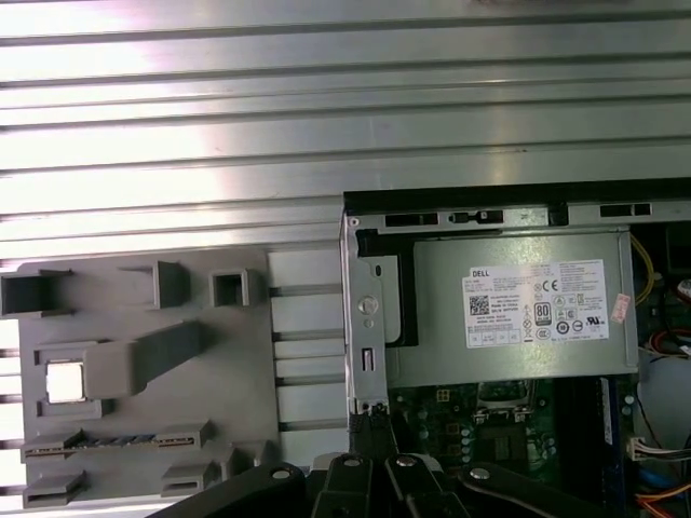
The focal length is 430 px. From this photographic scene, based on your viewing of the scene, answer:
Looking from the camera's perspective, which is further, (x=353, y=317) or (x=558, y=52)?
(x=558, y=52)

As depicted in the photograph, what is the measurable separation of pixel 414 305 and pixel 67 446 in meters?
0.320

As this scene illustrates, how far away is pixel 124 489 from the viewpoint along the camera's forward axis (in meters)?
0.365

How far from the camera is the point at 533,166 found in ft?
1.282

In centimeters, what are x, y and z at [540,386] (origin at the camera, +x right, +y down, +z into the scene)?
(16.9, 10.6, 36.8)

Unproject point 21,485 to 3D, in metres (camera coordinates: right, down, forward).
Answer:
(-0.284, 0.193, 0.370)

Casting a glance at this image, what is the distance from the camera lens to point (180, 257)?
1.231ft

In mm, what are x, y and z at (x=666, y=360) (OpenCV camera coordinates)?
(291, 88, 383)

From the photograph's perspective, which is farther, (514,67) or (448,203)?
(514,67)

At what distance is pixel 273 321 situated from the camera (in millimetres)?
379

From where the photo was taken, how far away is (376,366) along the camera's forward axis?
0.210m

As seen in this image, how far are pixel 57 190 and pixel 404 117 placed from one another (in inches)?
12.58

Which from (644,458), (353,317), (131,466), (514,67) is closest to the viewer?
(353,317)

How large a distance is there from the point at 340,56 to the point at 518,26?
0.169m

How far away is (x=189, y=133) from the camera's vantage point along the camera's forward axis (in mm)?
384

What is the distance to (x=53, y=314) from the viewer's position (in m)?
0.345

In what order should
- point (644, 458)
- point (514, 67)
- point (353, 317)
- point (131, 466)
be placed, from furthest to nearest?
point (514, 67)
point (131, 466)
point (644, 458)
point (353, 317)

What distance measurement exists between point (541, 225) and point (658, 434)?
11.43 inches

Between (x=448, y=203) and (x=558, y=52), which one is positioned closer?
(x=448, y=203)

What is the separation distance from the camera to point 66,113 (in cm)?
38.2

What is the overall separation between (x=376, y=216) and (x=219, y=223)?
21.0 cm

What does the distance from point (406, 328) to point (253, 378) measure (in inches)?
8.10

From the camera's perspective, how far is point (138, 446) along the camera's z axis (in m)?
0.350
